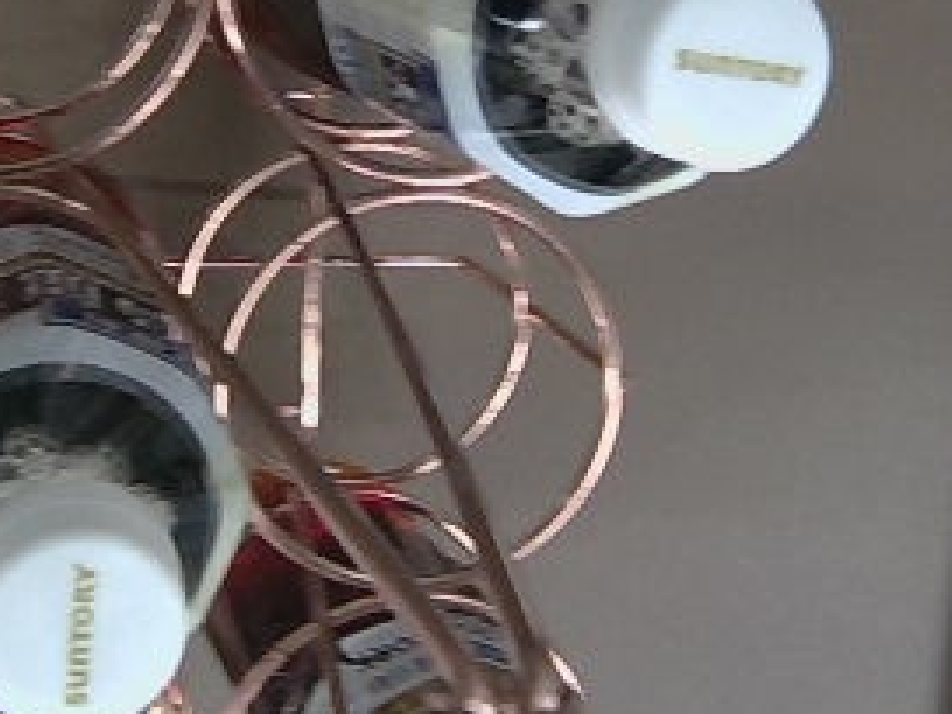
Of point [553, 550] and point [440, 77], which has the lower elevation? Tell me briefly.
It's point [553, 550].
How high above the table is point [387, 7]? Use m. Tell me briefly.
It's 0.152 m up.
